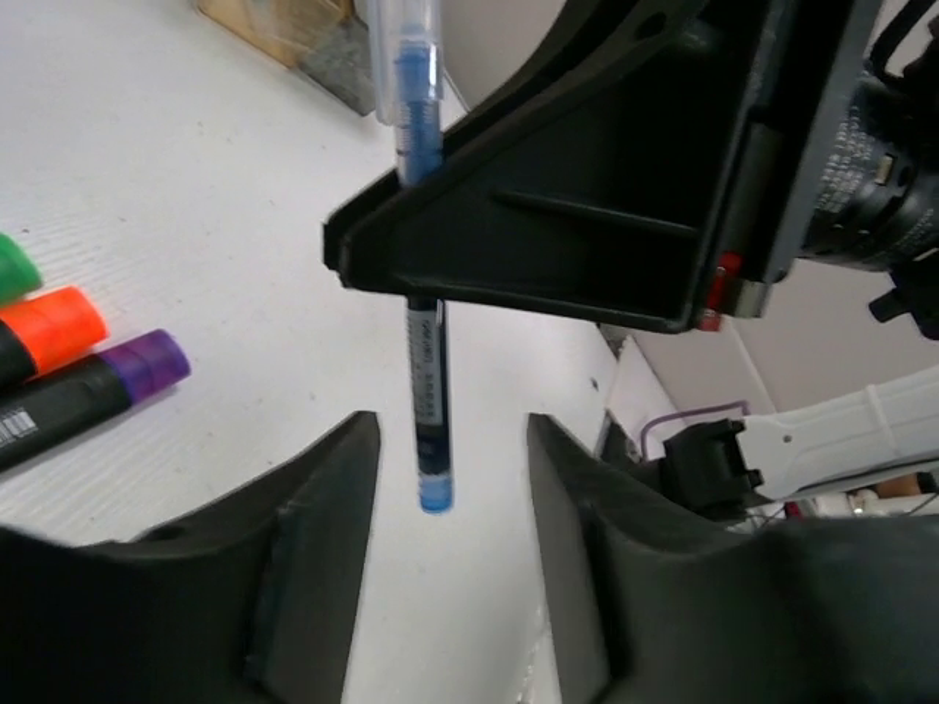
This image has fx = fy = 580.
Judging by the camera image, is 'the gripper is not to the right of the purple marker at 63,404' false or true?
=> false
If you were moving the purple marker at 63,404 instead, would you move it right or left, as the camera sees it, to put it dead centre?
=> right
